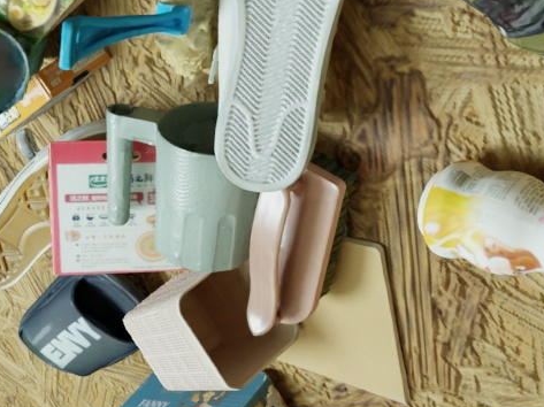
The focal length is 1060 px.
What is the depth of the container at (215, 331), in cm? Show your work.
Opposite edges: (143, 358), (248, 268)
Physical size parallel to the image plane ≈ 11.5 cm
Size in pixels = √((248 − 143)² + (358 − 268)²) = 138 px
Depth = focal length × physical size ÷ size in pixels = 1060 × 11.5 ÷ 138 = 88.3 cm
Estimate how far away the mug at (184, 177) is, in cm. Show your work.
Opposite edges: (190, 103), (190, 271)
Physical size parallel to the image plane ≈ 12.7 cm
Size in pixels = 271 − 103 = 168 px
Depth = focal length × physical size ÷ size in pixels = 1060 × 12.7 ÷ 168 = 80.1 cm
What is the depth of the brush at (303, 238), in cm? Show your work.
Opposite edges: (310, 163), (268, 332)
Physical size parallel to the image plane ≈ 12.7 cm
Size in pixels = √((310 − 268)² + (332 − 163)²) = 174 px
Depth = focal length × physical size ÷ size in pixels = 1060 × 12.7 ÷ 174 = 77.4 cm
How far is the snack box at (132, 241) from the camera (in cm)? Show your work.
Opposite edges: (103, 138), (103, 273)
Physical size parallel to the image plane ≈ 11.0 cm
Size in pixels = 273 − 138 = 135 px
Depth = focal length × physical size ÷ size in pixels = 1060 × 11.0 ÷ 135 = 86.4 cm
